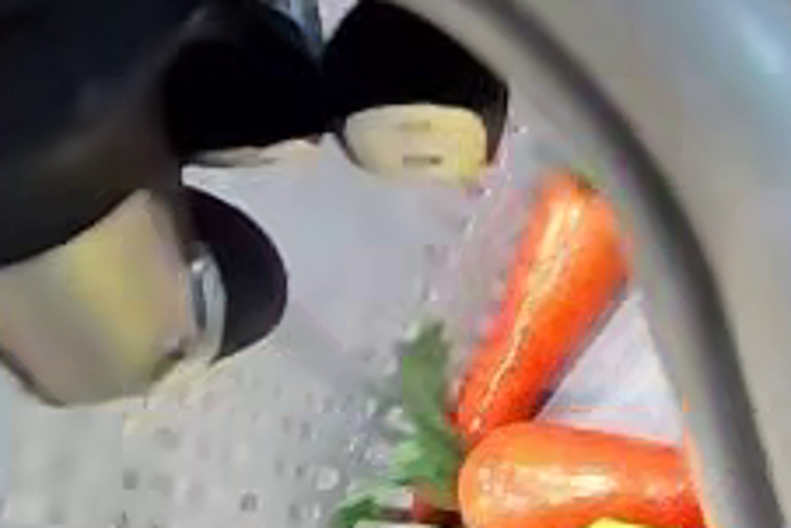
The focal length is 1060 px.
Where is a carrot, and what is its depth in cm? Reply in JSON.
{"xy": [565, 281], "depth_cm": 36.4}
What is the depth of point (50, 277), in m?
0.074
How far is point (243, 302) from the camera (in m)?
0.107
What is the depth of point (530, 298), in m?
0.370
